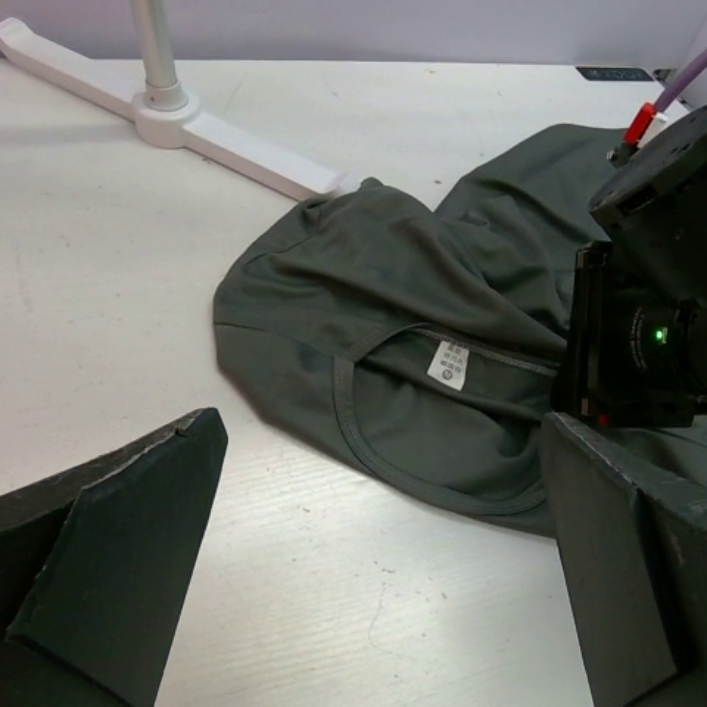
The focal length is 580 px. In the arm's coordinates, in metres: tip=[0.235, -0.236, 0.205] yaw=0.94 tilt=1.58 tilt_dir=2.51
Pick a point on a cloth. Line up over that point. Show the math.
Cloth: pixel (389, 330)
Going straight down, the gripper lands at: (311, 625)
Gap right in the image ≈ 0.032 m
Gap up in the image ≈ 0.182 m
Image right, in the arm's axes = (cos(yaw), sin(yaw)) = (cos(0.94), sin(0.94)) = (0.590, 0.808)
Image up, in the arm's axes = (-sin(yaw), cos(yaw)) = (-0.808, 0.590)
Move = gap right × image right + gap up × image up = 0.032 × (0.590, 0.808) + 0.182 × (-0.808, 0.590) = (-0.128, 0.133) m
Target = tip + move = (0.235, -0.236) + (-0.128, 0.133) = (0.107, -0.103) m
Distance to move = √((-0.128)² + 0.133²) = 0.185 m
Lined up before the move (within 0.02 m)? 0.185 ≥ 0.02, so no
